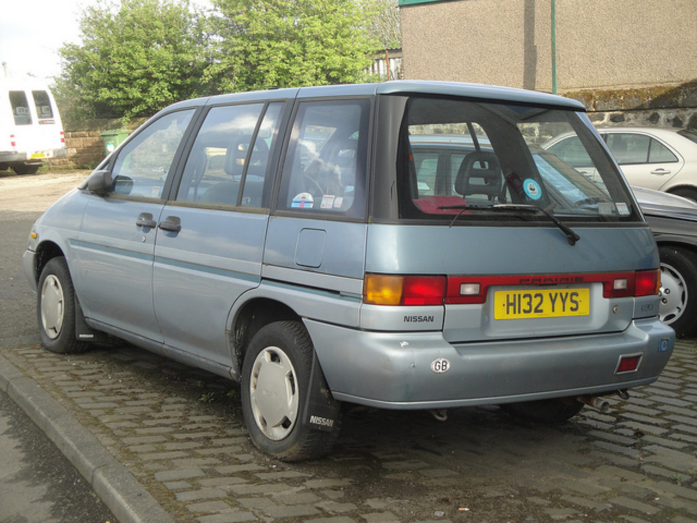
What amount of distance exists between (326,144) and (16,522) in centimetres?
219

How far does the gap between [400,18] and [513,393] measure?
1499 cm

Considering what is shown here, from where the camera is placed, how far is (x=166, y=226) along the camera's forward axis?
4.74m

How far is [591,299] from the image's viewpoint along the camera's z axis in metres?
3.86

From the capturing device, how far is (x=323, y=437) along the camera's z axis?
3.82 m

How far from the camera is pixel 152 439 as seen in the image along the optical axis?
167 inches

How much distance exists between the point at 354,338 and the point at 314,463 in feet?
2.77

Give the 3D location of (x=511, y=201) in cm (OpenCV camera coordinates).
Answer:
(76, -28, 377)

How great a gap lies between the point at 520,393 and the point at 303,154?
1.55m

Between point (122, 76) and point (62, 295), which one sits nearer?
point (62, 295)

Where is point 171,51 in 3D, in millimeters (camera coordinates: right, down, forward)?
(-6171, -7332, 28312)

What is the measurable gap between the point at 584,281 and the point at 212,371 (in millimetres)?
2063

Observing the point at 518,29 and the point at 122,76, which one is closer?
the point at 518,29

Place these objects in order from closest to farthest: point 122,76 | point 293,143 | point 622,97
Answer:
point 293,143, point 622,97, point 122,76

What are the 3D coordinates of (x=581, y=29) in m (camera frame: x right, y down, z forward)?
(4.57, -4.55, 15.93)

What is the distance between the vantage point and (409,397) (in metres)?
3.41

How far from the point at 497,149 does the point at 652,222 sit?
11.5ft

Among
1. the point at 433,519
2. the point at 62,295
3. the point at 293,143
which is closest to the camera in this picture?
the point at 433,519

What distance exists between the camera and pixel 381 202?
11.5ft

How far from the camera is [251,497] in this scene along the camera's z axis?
3514 millimetres

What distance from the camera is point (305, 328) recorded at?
3859 millimetres

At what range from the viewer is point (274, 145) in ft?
13.8

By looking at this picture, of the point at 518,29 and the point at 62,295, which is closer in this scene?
the point at 62,295
